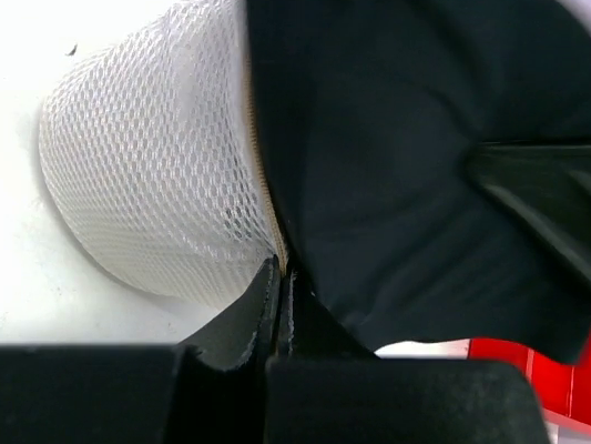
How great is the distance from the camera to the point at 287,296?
109mm

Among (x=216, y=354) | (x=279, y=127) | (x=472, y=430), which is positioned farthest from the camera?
(x=279, y=127)

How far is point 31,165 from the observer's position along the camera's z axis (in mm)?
230

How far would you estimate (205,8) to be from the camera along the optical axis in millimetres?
144

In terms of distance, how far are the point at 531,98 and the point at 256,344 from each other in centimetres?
12.0

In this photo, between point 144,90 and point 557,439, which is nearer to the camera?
point 144,90

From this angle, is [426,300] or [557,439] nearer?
[426,300]

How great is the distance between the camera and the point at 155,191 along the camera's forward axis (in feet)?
0.532

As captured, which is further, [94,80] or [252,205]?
[94,80]

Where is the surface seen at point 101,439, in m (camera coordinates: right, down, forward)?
(-0.014, 0.015, 0.031)

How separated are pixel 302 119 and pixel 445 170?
5.5cm

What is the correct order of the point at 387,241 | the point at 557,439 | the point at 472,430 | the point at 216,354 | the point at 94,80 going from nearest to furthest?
the point at 472,430 → the point at 216,354 → the point at 387,241 → the point at 94,80 → the point at 557,439

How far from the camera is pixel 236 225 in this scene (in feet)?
0.491

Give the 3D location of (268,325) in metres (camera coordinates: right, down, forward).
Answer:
(-0.005, 0.021, 0.090)

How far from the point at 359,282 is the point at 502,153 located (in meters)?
0.067

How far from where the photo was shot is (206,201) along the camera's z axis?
15.2 cm

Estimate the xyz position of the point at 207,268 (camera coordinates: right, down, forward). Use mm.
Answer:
(-34, 18, 171)

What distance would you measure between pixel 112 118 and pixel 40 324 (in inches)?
5.11

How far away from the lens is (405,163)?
144 millimetres

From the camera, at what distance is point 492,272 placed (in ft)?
0.550

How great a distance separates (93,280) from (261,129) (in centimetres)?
17.1

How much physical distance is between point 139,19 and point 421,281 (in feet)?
0.777

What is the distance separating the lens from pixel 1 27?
22.3 cm
